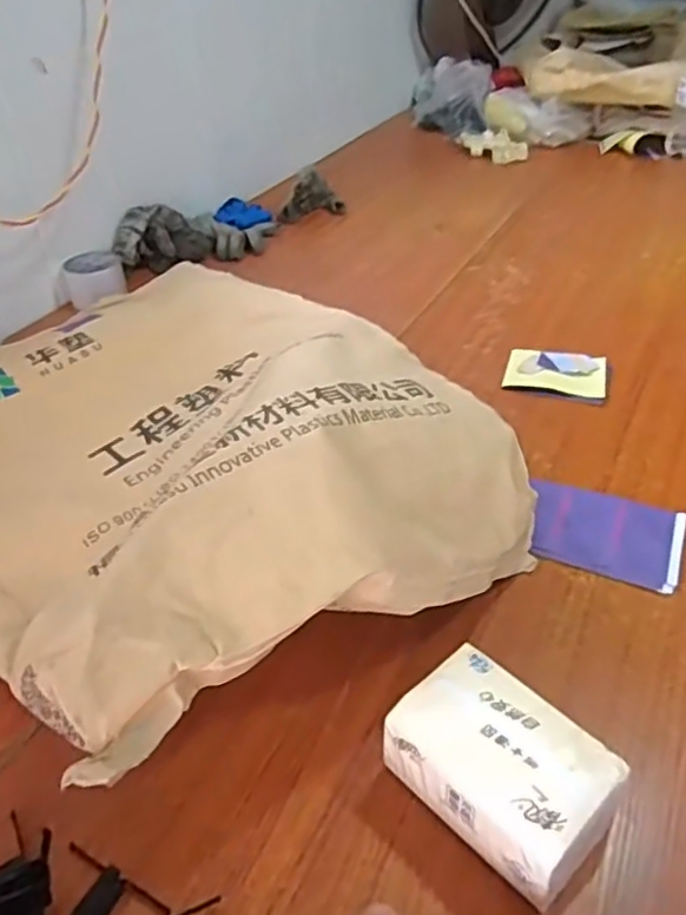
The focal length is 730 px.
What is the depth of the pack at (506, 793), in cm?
48.2
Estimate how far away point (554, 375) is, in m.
0.905
